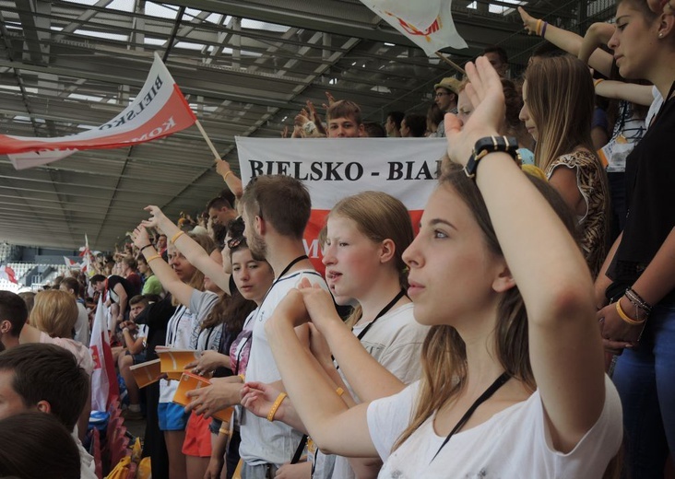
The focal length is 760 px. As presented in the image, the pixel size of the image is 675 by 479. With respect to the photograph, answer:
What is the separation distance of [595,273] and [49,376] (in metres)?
2.13

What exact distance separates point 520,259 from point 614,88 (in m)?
2.64

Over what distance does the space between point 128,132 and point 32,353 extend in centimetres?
287

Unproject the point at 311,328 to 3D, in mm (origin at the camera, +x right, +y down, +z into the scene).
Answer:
(-70, 238, 2049)

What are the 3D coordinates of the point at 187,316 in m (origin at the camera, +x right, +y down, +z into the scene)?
(-1.08, 0.55, 5.49)

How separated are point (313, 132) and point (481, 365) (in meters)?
4.70

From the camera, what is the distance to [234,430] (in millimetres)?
3674

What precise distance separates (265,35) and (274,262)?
681cm

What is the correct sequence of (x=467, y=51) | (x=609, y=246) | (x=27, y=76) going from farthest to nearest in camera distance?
1. (x=27, y=76)
2. (x=467, y=51)
3. (x=609, y=246)

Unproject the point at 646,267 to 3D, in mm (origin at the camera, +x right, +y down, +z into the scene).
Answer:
(857, 78, 2119)

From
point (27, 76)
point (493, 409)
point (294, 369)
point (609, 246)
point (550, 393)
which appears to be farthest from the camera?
point (27, 76)

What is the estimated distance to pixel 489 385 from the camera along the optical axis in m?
1.45

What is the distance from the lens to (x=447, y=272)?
144 cm

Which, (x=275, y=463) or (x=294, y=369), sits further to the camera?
(x=275, y=463)

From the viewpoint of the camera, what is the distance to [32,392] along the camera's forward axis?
301cm

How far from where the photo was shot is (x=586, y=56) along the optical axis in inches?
133

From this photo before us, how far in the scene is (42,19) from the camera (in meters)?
9.47

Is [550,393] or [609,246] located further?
[609,246]

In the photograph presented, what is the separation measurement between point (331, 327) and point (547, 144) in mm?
1274

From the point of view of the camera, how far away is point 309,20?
8.52m

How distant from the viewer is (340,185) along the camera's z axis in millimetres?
4516

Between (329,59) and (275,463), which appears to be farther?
(329,59)

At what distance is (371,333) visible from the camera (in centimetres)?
240
